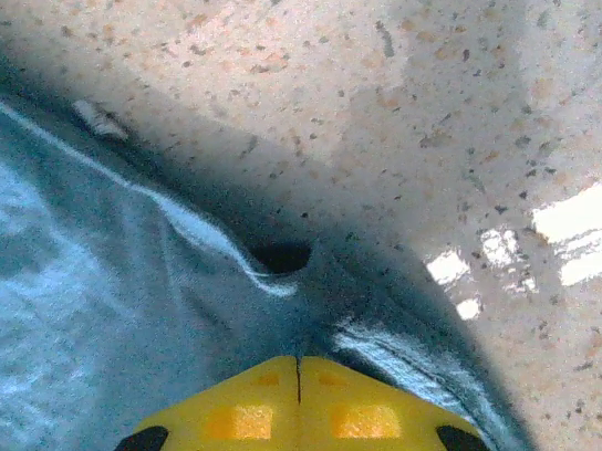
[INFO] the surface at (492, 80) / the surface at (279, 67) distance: 1.9 inches.
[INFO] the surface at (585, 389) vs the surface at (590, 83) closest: The surface at (590, 83).
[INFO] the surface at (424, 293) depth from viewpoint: 4.7 inches.
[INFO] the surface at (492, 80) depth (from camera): 3.6 inches.
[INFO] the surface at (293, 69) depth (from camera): 4.1 inches.
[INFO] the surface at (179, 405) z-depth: 2.8 inches.
